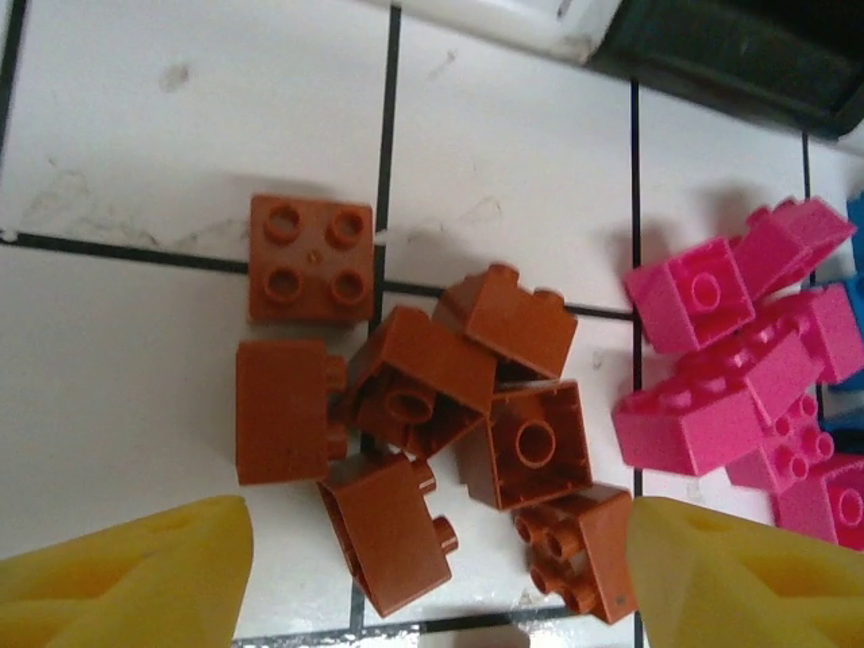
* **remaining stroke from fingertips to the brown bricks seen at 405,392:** 0.04 meters
